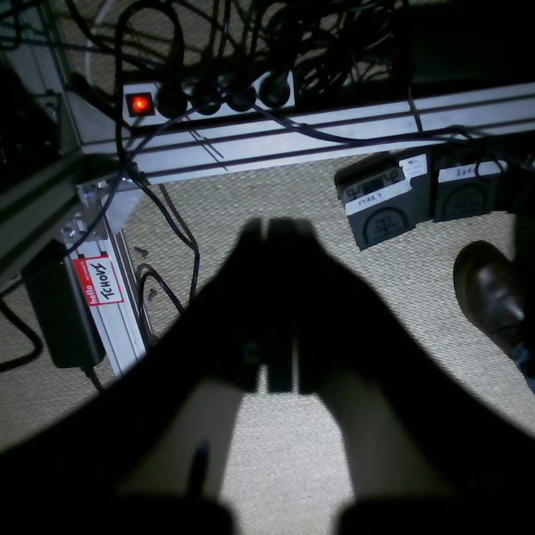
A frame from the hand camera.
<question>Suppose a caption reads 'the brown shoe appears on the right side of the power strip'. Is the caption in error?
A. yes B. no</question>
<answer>B</answer>
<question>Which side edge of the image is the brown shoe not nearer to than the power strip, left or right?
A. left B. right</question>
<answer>A</answer>
